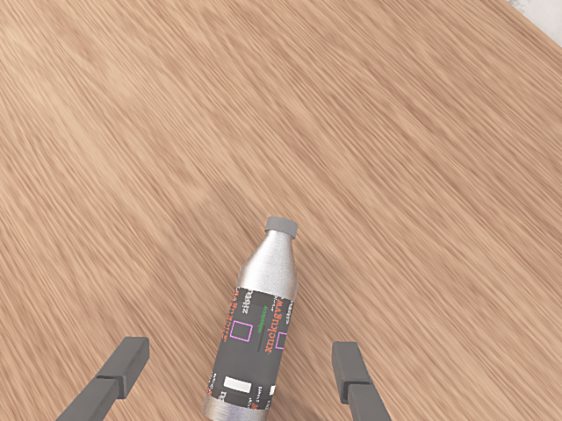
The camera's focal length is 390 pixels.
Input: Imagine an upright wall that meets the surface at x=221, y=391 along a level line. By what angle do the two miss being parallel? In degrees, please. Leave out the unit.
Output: 62
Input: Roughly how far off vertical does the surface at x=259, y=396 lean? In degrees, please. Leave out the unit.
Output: 51
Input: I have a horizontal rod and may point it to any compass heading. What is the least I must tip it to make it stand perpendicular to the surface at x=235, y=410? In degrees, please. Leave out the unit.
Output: 86
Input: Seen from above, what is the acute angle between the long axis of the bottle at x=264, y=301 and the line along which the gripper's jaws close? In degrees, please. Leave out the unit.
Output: 77
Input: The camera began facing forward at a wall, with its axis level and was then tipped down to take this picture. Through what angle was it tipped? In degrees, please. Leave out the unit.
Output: 74
